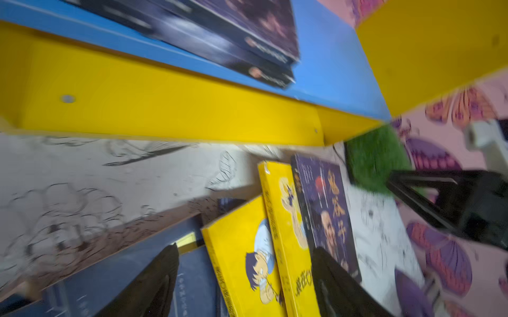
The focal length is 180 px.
With a depth crop keeping only points farther than some threshold, which of the yellow book at column 237, row 236 or the purple book at column 318, row 178 could be kept while the other is removed?
A) the purple book
B) the yellow book
A) the purple book
Should a stitched panorama frame go on the left or right edge to reveal more space on the side of the gripper opposite the dark book at column 140, row 14?
A) right
B) left
A) right
Suppose a sound pulse were emitted from the camera. Which would it hit sooner, the dark book at column 140, row 14 or the yellow book at column 237, row 236?
A) the yellow book
B) the dark book
B) the dark book
Someone directly in front of the camera, looking back at it, wants to face the dark book at column 140, row 14. Should they turn left or right?
A) right
B) left
A) right
Looking from the camera, where would a wedge on the purple book at column 318, row 178 stop it from drifting sideways into the yellow book at column 237, row 236, left or right?
A) left
B) right
A) left
Claim one: the purple book at column 318, row 178 sits left of the yellow book at column 237, row 236. Claim two: the purple book at column 318, row 178 sits right of the yellow book at column 237, row 236. Which claim is false, the second claim or the first claim?
A) the second claim
B) the first claim
B) the first claim
